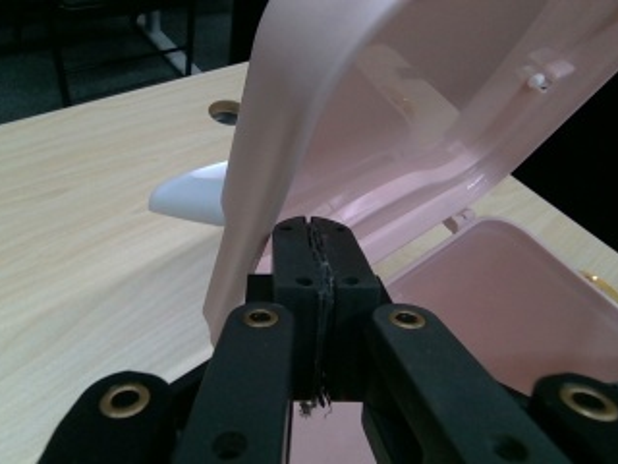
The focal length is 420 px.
**Question:** Which is at less depth: the surface at x=505, y=306 or the surface at x=163, y=49?
**Answer:** The surface at x=505, y=306

**Question:** Which is at less depth: the surface at x=333, y=238 or the surface at x=72, y=192?
**Answer:** The surface at x=333, y=238

**Question:** Which is at less depth: the surface at x=168, y=219 or the surface at x=143, y=41?
**Answer:** The surface at x=168, y=219

**Question:** What's the camera's distance to the surface at x=321, y=387?
**Answer:** 8.5 cm

**Question:** Find the real distance, not the image one, between the surface at x=143, y=41 and the surface at x=72, y=192.
**Answer:** 158.1 cm

**Question:** Using depth, how far is the surface at x=333, y=238 from the surface at x=505, y=306?
**Answer:** 24.6 cm

